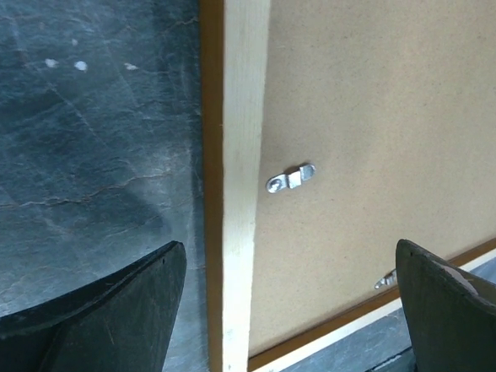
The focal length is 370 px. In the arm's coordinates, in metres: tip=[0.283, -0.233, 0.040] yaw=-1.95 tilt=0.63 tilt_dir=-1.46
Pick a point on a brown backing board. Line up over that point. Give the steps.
Brown backing board: at (435, 99)
Going straight down, the gripper lands at: (261, 221)
Offset right in the picture ~ 0.107 m
Offset up in the picture ~ 0.036 m
Picture right, in the arm's axes = (cos(yaw), sin(yaw)) = (cos(-1.95), sin(-1.95)) = (-0.370, -0.929)
Picture up, in the arm's axes = (-sin(yaw), cos(yaw)) = (0.929, -0.370)
Move = offset right * picture right + offset up * picture up = 0.107 * (-0.370, -0.929) + 0.036 * (0.929, -0.370) = (-0.006, -0.113) m
New position = tip + move = (0.283, -0.233) + (-0.006, -0.113) = (0.277, -0.346) m
Length of the move = sqrt((-0.006)**2 + (-0.113)**2) = 0.113 m
Already lined up (within 0.02 m)? 0.113 >= 0.02, so no
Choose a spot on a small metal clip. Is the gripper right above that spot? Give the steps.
Small metal clip: at (288, 180)
Going straight down, the gripper lands at: (261, 221)
Offset right in the picture ~ 0.014 m
Offset up in the picture ~ 0.016 m
Picture right, in the arm's axes = (cos(yaw), sin(yaw)) = (cos(-1.95), sin(-1.95)) = (-0.370, -0.929)
Picture up, in the arm's axes = (-sin(yaw), cos(yaw)) = (0.929, -0.370)
Move = offset right * picture right + offset up * picture up = 0.014 * (-0.370, -0.929) + 0.016 * (0.929, -0.370) = (0.010, -0.019) m
New position = tip + move = (0.283, -0.233) + (0.010, -0.019) = (0.293, -0.252) m
Length of the move = sqrt(0.010**2 + (-0.019)**2) = 0.021 m
Lined up (within 0.02 m)? 0.021 >= 0.02, so no
